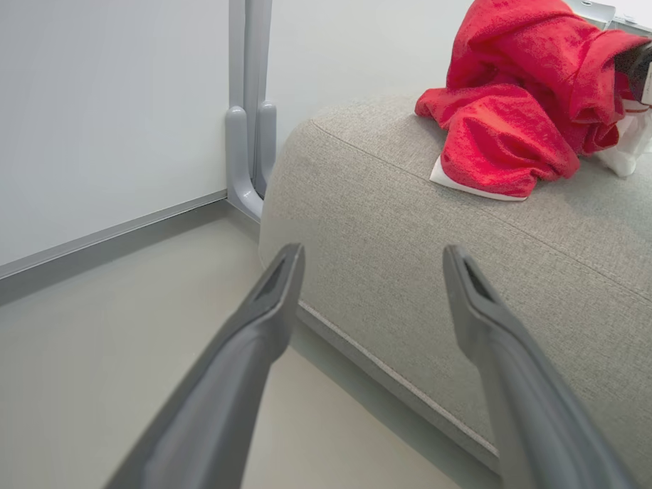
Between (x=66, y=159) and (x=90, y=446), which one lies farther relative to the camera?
(x=66, y=159)

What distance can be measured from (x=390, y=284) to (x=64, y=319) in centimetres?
50.1

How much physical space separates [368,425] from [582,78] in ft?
1.559

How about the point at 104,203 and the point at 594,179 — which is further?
the point at 104,203

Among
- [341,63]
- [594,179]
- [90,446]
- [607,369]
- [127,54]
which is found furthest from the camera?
[341,63]

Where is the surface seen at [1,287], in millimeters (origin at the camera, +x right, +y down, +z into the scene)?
(-511, 68, 574)

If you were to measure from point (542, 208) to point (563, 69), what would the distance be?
0.117 metres

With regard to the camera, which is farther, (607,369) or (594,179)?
(594,179)

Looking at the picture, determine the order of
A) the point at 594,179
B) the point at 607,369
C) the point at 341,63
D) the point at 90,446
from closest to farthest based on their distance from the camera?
the point at 607,369 < the point at 594,179 < the point at 90,446 < the point at 341,63

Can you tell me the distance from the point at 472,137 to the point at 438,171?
0.145 ft

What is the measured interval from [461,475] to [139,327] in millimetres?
521

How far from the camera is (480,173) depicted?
29.8 centimetres

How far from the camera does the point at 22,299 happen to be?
0.562 meters

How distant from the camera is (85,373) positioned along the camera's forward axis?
19.08 inches

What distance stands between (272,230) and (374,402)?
11.63 inches

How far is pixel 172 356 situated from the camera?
20.66 inches

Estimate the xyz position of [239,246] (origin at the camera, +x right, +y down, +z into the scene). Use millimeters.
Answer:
(-177, 6, 746)

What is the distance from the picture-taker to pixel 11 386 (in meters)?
0.454

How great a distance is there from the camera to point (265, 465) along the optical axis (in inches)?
16.60

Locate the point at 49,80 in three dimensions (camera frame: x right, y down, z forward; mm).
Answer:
(-342, -203, 460)

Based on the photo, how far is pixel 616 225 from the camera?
0.920 ft

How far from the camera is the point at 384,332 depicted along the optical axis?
0.392 metres

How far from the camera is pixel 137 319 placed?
1.860 ft
